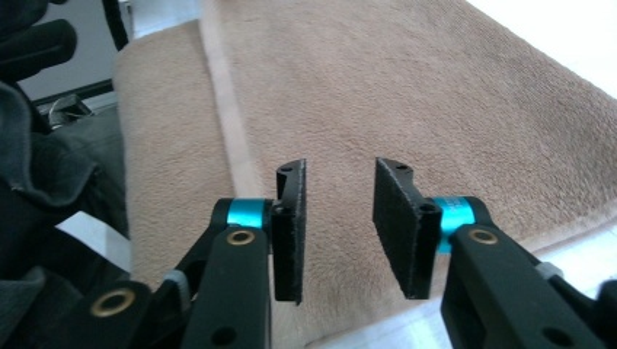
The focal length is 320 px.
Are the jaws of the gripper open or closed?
The jaws of the gripper are open.
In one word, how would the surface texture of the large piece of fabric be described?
Fuzzy
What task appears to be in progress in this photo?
A gripper appears to be positioned to handle a piece of fabric.
Is the separation between the towel @ column 408, row 87 and the camera under 60 cm?
yes
Are the camera and point column 64, row 38 less than 70 cm apart?
yes
What is the distance between the camera and point column 514, row 218 in centimetres? A rough figure will do. Use a full sentence.
The z-distance from the camera to point column 514, row 218 is 18 cm.
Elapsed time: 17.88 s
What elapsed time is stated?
17.88 seconds
